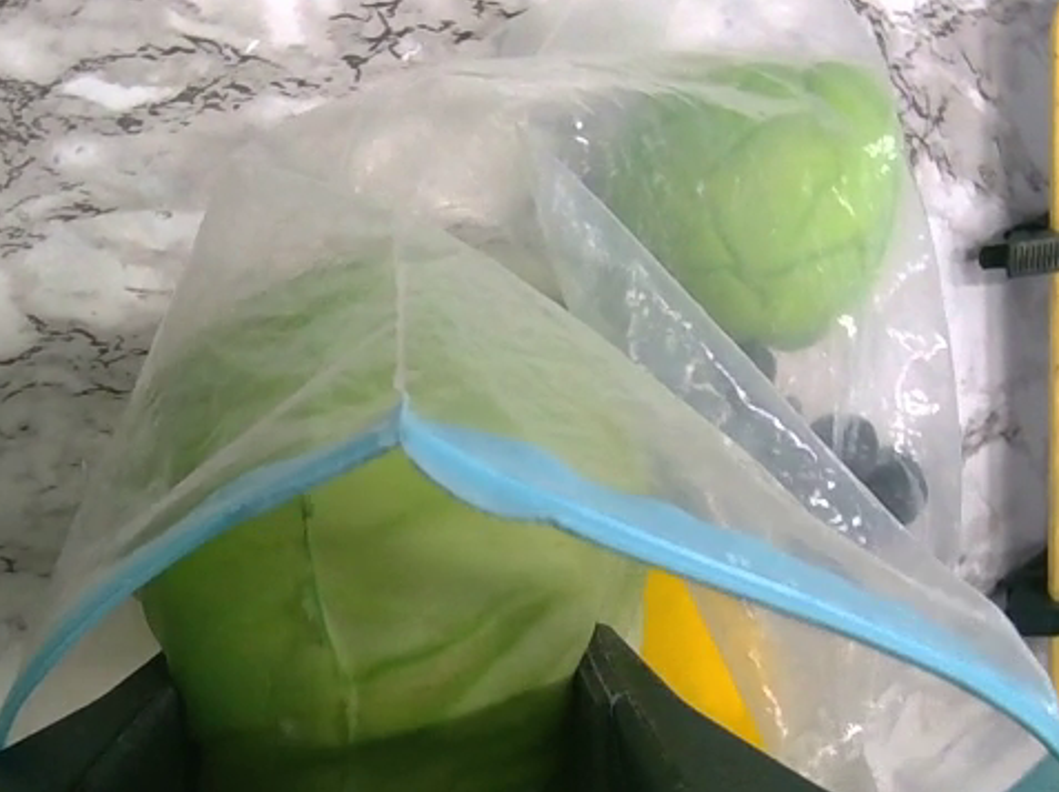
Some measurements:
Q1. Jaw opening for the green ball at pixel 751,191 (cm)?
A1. 6.9cm

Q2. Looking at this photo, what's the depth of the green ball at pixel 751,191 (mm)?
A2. 211mm

